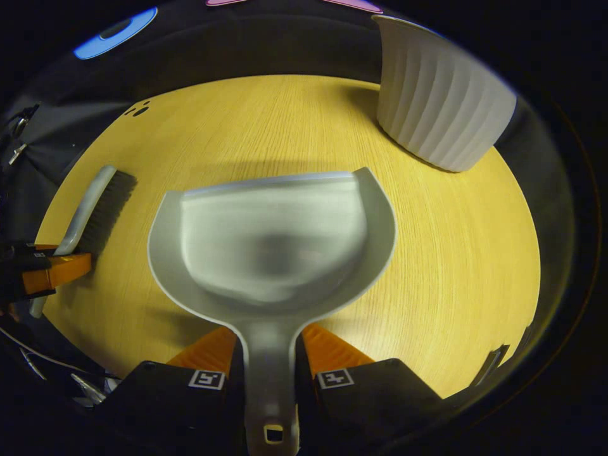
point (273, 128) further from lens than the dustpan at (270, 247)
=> yep
